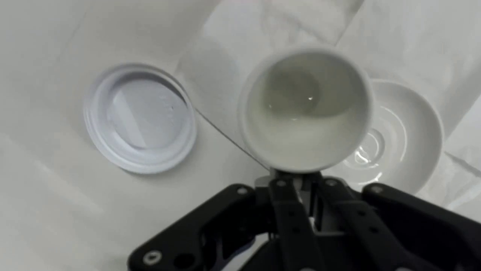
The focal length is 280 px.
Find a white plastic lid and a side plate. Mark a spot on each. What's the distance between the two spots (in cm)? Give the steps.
White plastic lid: at (150, 116), depth ~ 24.0 cm
Side plate: at (417, 146), depth ~ 22.6 cm
Offset in the image plane ~ 22.5 cm
Depth offset = 24.0 - 22.6 = 1.4 cm
Total distance = sqrt(offset in the image plane**2 + depth offset**2) = sqrt(22.5**2 + 1.4**2) = 22.5 cm
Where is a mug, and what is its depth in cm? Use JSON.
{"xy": [300, 143], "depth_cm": 15.9}
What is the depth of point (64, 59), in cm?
23.1
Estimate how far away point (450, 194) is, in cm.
25.0
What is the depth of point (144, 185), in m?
0.267
